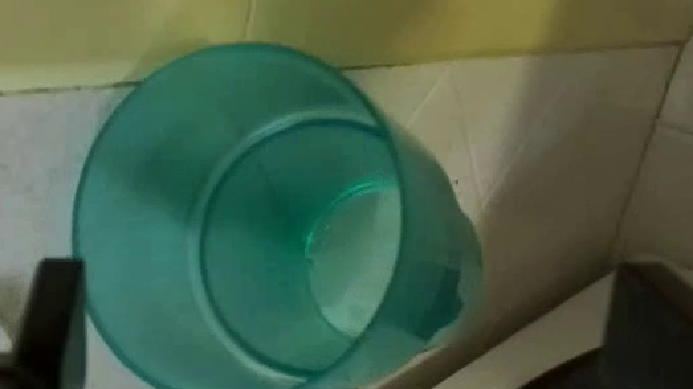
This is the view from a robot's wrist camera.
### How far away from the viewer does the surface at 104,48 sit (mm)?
229 millimetres

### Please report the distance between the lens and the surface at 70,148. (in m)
0.237 metres

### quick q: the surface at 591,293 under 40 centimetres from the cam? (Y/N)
N

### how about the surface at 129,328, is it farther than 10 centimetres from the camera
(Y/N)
Y

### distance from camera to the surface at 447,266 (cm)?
25.6 centimetres

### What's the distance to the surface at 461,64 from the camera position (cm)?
40.8 centimetres

